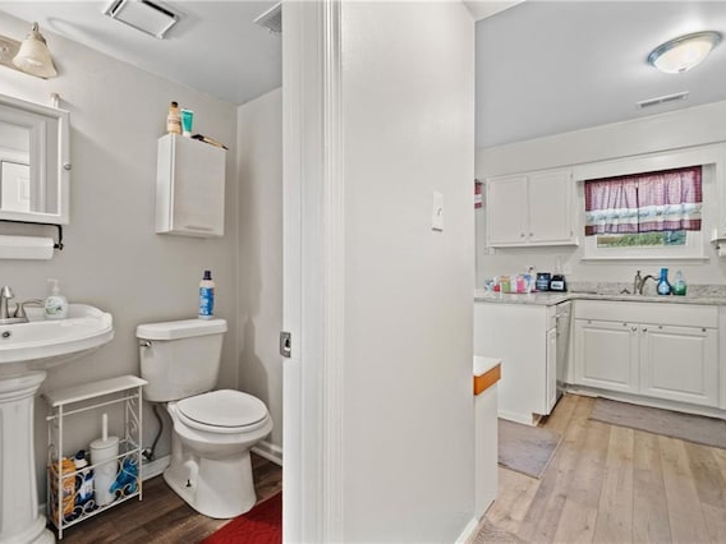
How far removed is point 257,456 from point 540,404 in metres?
1.91

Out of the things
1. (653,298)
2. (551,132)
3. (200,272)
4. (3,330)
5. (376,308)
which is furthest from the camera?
(551,132)

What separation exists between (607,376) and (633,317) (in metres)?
0.52

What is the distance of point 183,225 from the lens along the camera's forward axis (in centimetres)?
198

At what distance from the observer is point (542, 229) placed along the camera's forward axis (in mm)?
3675

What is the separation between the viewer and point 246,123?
2382 millimetres

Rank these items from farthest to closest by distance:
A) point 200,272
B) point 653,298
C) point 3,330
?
point 653,298 > point 200,272 > point 3,330

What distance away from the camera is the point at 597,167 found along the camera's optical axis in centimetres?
342

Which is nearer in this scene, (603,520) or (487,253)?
(603,520)

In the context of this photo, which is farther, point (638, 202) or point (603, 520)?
point (638, 202)

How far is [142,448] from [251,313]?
2.96ft

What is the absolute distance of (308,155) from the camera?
2.69ft

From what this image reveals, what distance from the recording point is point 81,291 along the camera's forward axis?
1742 millimetres

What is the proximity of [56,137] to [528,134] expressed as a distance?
11.7 ft

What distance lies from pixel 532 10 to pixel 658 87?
4.85 ft

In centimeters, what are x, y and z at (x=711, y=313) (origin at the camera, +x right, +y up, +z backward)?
(246, -29, -275)

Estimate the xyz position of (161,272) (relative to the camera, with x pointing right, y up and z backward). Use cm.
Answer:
(-111, 0, -206)

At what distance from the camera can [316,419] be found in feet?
2.68

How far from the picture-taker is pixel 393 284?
1.02 m

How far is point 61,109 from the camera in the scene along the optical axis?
167cm

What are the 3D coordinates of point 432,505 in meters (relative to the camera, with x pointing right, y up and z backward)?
(0.22, -0.75, -1.22)

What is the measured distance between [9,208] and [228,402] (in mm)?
1251

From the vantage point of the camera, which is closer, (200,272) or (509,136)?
(200,272)
